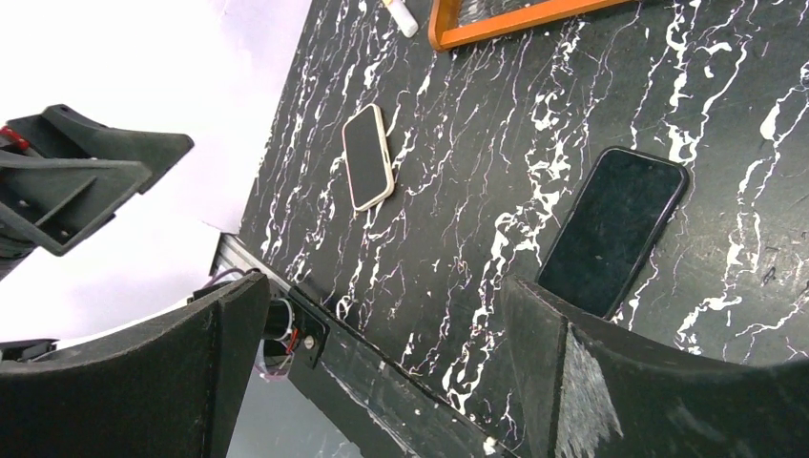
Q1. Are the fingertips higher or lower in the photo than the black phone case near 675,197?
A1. Lower

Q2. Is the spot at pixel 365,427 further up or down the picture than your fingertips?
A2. Down

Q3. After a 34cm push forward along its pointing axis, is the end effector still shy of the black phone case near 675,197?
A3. No

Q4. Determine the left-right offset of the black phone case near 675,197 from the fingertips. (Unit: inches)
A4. Right 9.0in

